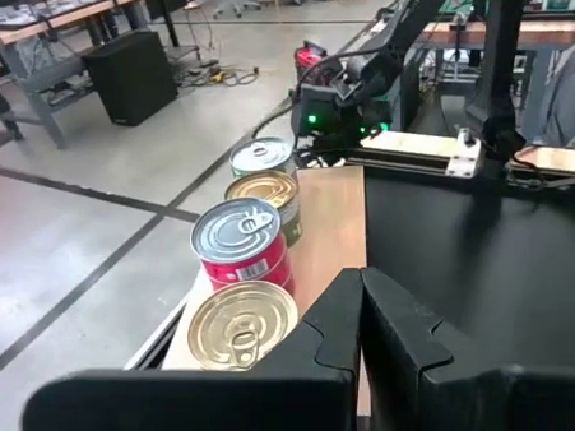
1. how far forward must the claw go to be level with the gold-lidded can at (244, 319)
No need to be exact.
7 inches
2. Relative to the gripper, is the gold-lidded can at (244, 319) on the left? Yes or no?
Yes
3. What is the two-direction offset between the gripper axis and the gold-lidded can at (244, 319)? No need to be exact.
3 inches to the left, then 5 inches down
